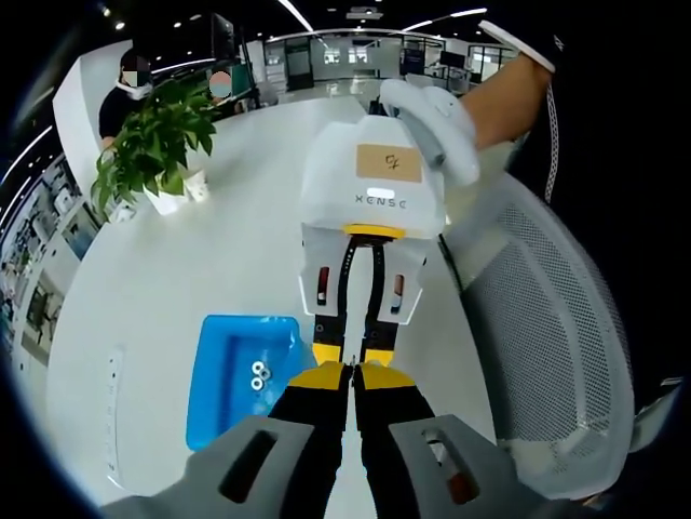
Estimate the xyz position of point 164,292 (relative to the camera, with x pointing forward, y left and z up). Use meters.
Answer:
(0.312, 0.336, -0.058)

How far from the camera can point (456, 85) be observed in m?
3.520

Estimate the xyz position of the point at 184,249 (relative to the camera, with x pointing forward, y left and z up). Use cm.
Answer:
(38.0, 34.0, 2.3)

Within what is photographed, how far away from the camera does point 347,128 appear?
90 mm

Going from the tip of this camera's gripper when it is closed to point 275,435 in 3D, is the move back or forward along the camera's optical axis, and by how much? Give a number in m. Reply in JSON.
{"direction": "back", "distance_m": 0.067}

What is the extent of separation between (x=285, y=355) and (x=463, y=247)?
1.004ft

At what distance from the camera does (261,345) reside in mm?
257

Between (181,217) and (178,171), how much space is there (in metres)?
0.130

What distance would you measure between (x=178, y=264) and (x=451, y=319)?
1.577 feet

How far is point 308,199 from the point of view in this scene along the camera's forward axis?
0.292 ft

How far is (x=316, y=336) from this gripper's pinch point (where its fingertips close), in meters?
0.047

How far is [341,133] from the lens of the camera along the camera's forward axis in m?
0.090

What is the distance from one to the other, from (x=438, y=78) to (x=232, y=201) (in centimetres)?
520.0

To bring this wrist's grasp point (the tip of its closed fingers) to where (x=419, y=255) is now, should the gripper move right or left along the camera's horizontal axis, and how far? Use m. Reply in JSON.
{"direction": "right", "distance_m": 0.043}

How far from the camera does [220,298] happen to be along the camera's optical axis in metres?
0.306

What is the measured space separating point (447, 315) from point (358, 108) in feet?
3.672

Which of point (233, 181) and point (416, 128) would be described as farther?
point (233, 181)

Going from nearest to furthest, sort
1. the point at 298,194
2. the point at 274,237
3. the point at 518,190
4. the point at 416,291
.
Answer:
1. the point at 416,291
2. the point at 518,190
3. the point at 274,237
4. the point at 298,194

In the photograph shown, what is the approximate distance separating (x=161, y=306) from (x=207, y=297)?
0.109m

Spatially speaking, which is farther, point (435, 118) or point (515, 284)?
point (515, 284)

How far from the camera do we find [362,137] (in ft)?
0.277

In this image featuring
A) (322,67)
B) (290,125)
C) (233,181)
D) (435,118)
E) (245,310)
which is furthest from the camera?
(322,67)

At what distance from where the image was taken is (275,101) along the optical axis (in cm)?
243.6

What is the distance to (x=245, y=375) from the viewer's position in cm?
23.1

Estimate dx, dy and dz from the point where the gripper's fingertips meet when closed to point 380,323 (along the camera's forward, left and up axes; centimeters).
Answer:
(3.7, -1.8, 1.5)

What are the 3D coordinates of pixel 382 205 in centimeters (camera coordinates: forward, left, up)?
(8.2, -1.2, 2.0)

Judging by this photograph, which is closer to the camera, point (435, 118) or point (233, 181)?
point (435, 118)
